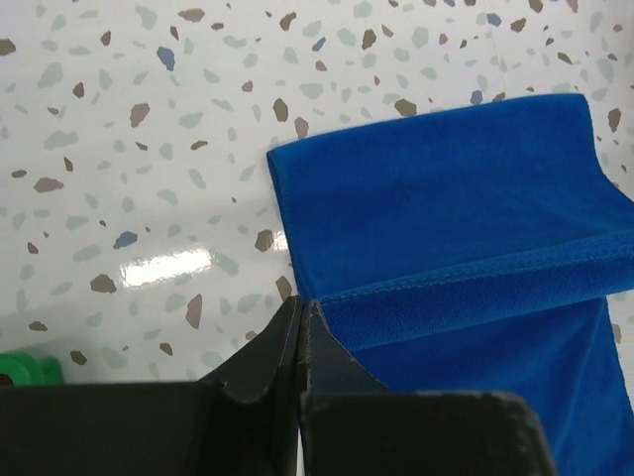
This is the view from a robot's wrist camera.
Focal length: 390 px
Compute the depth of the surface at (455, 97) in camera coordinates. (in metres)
approximately 0.356 m

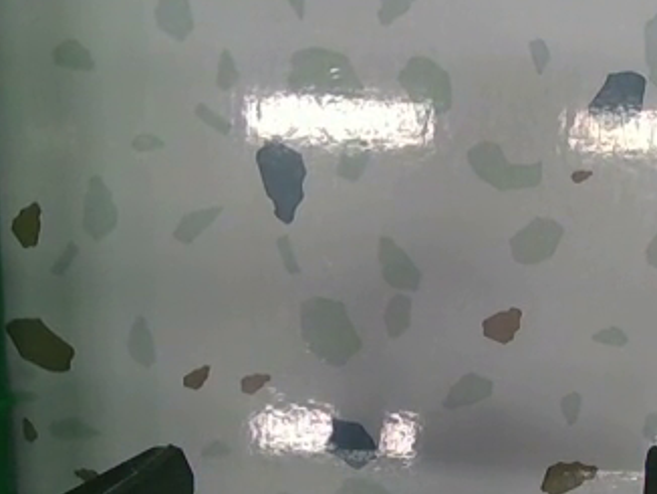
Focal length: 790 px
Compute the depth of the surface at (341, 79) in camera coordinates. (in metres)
approximately 0.211 m

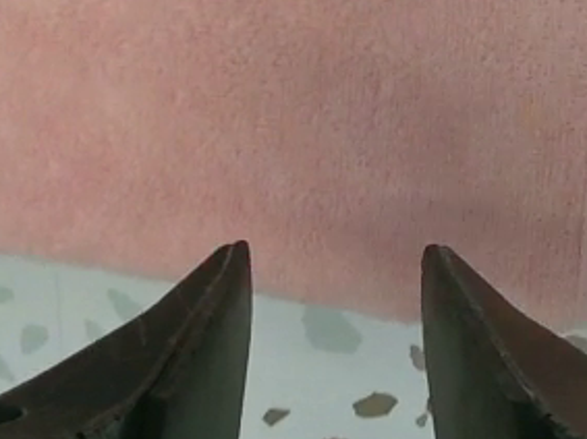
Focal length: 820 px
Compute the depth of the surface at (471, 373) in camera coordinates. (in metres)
approximately 0.093 m

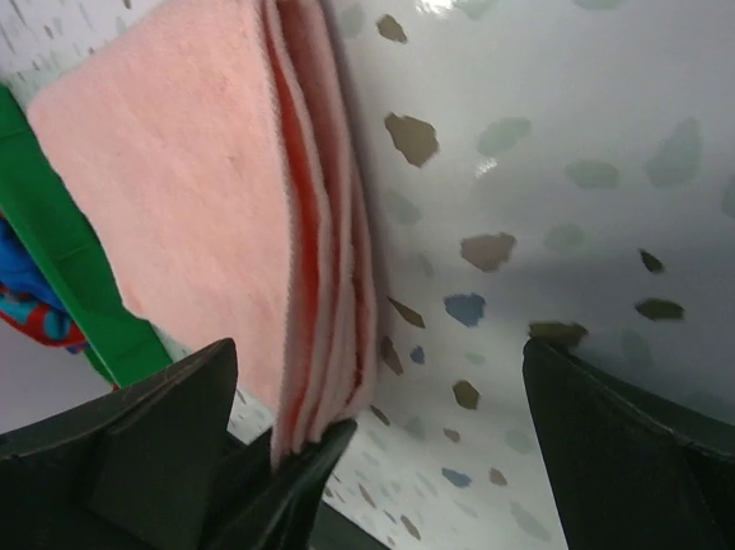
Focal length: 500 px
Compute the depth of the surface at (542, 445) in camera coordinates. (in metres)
approximately 0.133 m

